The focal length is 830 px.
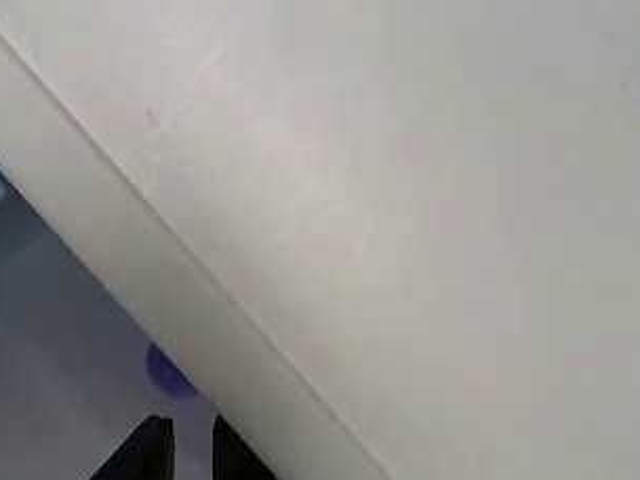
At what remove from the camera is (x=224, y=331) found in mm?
99

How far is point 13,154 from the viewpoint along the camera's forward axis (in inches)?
3.75

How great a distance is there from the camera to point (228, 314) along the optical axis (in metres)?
0.100

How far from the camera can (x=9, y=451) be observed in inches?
9.35

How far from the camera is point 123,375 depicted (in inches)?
9.68

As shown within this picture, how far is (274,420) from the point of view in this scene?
0.329ft

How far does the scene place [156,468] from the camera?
0.395ft

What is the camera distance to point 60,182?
0.096 metres
